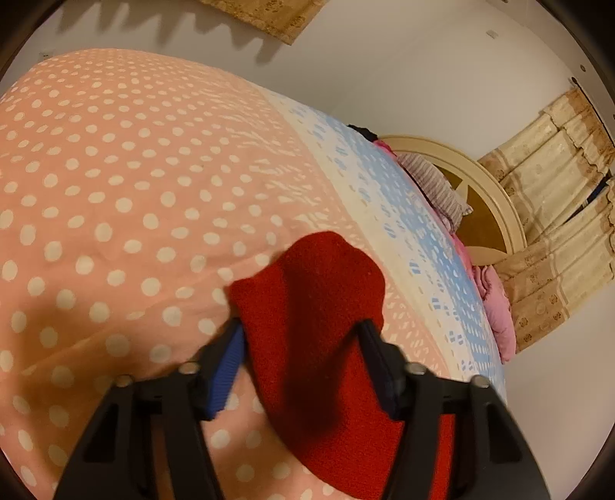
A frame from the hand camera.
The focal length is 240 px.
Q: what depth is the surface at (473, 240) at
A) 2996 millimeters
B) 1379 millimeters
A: B
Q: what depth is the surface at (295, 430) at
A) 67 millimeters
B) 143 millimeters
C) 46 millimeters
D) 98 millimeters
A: D
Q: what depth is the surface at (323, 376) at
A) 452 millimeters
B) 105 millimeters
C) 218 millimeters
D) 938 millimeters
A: B
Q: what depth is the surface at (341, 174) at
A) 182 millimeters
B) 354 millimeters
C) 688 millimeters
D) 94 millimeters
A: B
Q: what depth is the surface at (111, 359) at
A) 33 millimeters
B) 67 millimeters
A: B
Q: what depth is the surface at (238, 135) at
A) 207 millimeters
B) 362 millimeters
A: A
